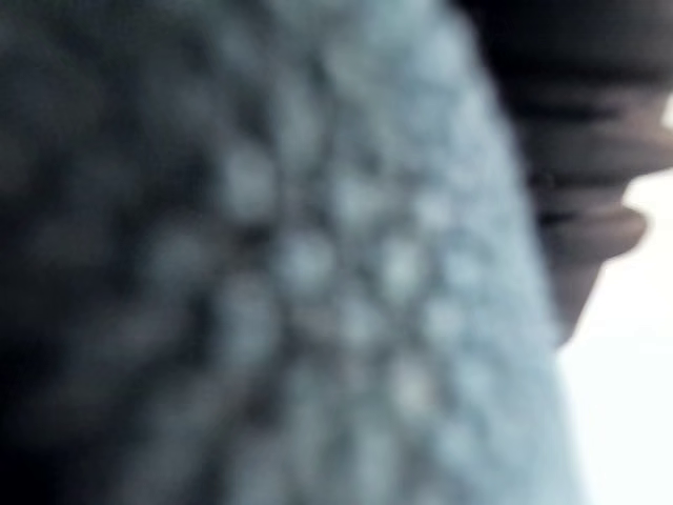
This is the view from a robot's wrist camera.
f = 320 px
sensor-to-spot at pixel (437, 374) distance ... 8 centimeters
sensor-to-spot at pixel (358, 340) distance ... 7 centimeters
sensor-to-spot at pixel (201, 221) distance ... 6 centimeters
sensor-to-spot at pixel (390, 446) distance ... 7 centimeters
sensor-to-spot at pixel (190, 45) distance ... 6 centimeters
